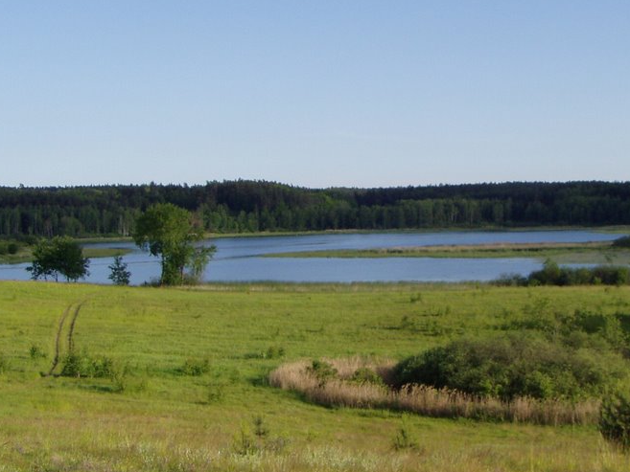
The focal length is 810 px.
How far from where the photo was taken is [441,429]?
20747 mm

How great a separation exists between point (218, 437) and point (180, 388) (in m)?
10.4

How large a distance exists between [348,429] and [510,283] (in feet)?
146

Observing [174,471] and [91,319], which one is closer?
[174,471]

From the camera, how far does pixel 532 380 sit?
23245 mm

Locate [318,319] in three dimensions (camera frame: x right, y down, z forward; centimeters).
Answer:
(22, 453, 4373)

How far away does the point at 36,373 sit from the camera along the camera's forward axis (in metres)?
28.0

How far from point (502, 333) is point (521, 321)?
23.2ft

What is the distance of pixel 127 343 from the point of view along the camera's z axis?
1446 inches

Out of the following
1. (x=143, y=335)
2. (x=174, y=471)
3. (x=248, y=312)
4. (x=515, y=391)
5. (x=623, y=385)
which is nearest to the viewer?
(x=174, y=471)

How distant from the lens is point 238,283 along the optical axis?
240 feet

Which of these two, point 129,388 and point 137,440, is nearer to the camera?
point 137,440

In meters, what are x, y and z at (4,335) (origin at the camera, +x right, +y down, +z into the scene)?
(-14.26, 4.61, 37.94)

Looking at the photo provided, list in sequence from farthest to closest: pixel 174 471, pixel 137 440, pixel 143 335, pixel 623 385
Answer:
pixel 143 335 > pixel 623 385 > pixel 137 440 > pixel 174 471

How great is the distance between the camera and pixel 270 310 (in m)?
47.4

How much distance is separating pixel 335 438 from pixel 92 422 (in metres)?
5.30

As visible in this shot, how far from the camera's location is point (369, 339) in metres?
37.4

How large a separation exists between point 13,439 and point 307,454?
5391 mm

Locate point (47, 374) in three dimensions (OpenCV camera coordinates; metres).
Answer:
(-9.15, 4.78, 28.17)

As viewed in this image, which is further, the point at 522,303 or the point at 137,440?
the point at 522,303

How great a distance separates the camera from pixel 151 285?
244ft

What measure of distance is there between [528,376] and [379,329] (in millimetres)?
16755

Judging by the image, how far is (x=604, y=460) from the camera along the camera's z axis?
487 inches
